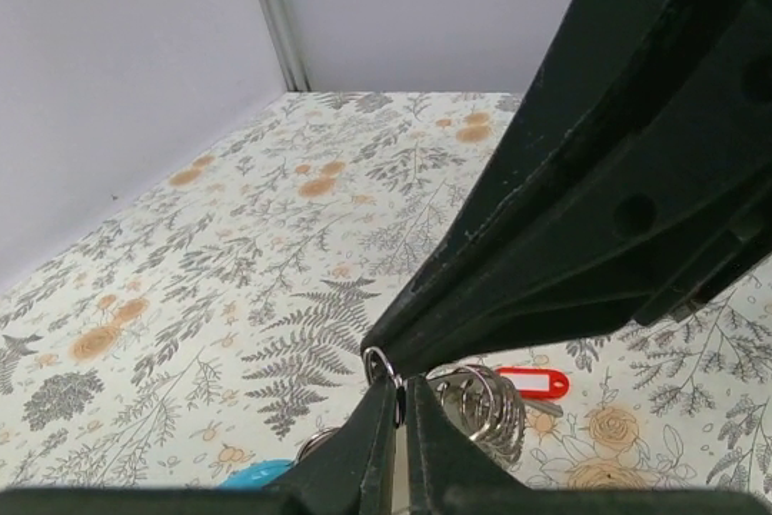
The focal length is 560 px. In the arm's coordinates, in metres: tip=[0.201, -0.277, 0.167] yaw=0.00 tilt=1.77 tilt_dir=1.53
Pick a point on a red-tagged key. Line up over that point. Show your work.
Red-tagged key: at (539, 384)
Going straight down, the gripper lands at: (399, 385)
Error right in the image ≈ 0.057 m
Error up in the image ≈ 0.132 m
Image right, in the arm's axes = (cos(yaw), sin(yaw)) = (cos(0.00), sin(0.00)) = (1.000, 0.000)
Image up, in the arm's axes = (-sin(yaw), cos(yaw)) = (0.000, 1.000)
Move = error right × image right + error up × image up = 0.057 × (1.000, 0.000) + 0.132 × (0.000, 1.000) = (0.057, 0.132) m
Goal = tip + move = (0.201, -0.277) + (0.057, 0.132) = (0.258, -0.145) m
Length of the move = √(0.057² + 0.132²) = 0.144 m
Already lined up (within 0.02 m)? 0.144 ≥ 0.02, so no
